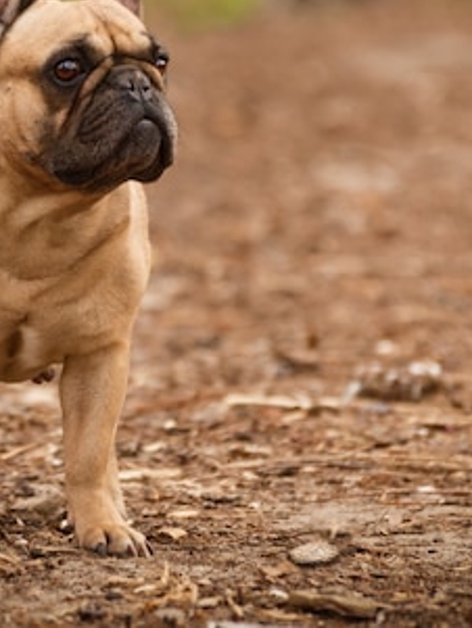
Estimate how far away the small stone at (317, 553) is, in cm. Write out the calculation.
Edge pixels: (289, 559), (339, 548)
True size ≈ 14.6 cm
Size in the image = √((339 - 289)² + (559 - 548)²) = 51 px
Focal length ≈ 1750 px
Distance from the camera = focal length × true size / size in the image = 1750 × 14.6 / 51 = 501.0 cm
